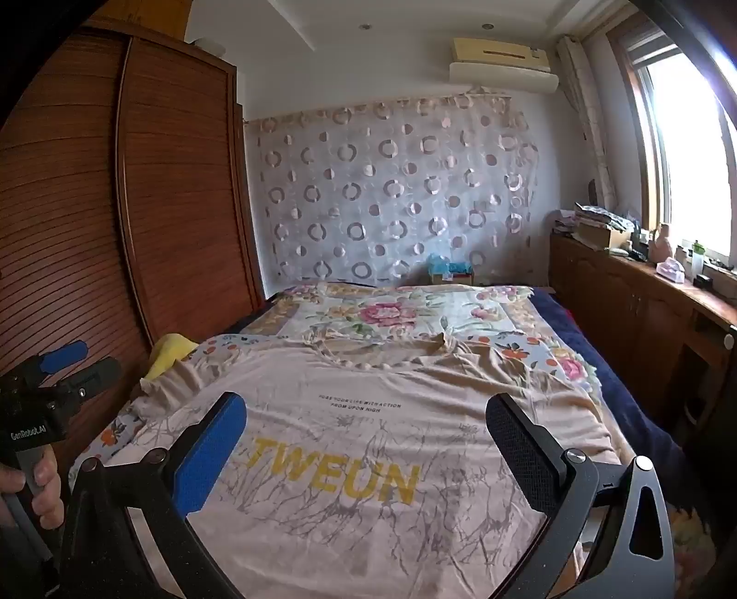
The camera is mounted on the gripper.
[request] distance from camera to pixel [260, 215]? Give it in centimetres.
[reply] 220.5 cm
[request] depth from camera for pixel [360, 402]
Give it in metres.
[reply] 0.325 m
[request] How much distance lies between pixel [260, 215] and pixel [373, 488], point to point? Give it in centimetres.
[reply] 239.4 cm
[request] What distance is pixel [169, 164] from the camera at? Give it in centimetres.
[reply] 78.2 cm
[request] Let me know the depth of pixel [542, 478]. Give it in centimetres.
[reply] 6.3 cm
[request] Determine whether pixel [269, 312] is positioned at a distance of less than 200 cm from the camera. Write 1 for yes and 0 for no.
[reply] 1
